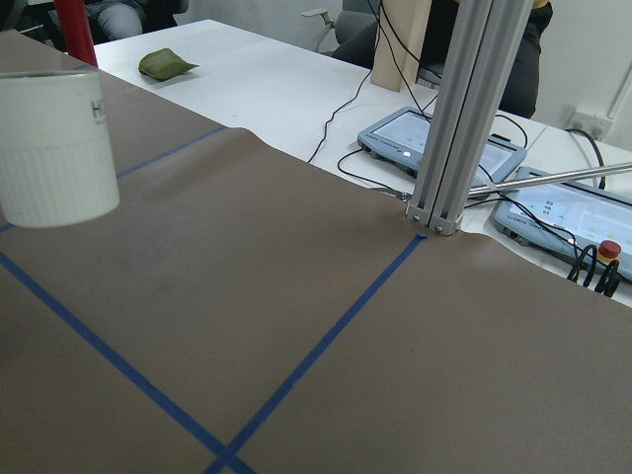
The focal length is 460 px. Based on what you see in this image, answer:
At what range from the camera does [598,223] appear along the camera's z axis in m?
0.77

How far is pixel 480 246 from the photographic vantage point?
58.3cm

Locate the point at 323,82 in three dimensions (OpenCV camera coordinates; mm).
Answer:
(17, -418, 1248)

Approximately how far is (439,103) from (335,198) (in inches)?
7.88

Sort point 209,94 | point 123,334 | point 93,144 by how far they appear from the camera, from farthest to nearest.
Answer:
point 209,94, point 123,334, point 93,144

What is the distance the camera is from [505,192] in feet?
2.70

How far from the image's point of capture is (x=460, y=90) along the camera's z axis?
1.600 feet

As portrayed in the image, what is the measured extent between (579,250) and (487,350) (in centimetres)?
35.8

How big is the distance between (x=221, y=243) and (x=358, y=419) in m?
0.27

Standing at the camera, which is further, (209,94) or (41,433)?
(209,94)

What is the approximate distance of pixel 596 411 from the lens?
1.360 feet

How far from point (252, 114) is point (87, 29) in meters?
0.46

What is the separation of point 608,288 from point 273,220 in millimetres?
451

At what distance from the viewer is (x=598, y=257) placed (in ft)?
2.29

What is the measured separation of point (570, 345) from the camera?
1.548ft

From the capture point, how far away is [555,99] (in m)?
2.20

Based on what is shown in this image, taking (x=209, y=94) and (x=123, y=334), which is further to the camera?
(x=209, y=94)

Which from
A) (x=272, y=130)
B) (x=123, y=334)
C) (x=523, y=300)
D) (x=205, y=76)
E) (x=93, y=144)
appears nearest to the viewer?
(x=93, y=144)

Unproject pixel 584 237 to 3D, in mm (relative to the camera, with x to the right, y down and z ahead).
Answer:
(433, 3, 740)

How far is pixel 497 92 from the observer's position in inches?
18.45

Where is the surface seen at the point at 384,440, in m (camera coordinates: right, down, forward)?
(0.056, 0.171, 0.380)

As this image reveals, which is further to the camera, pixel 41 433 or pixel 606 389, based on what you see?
pixel 606 389

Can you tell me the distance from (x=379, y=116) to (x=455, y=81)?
636 millimetres
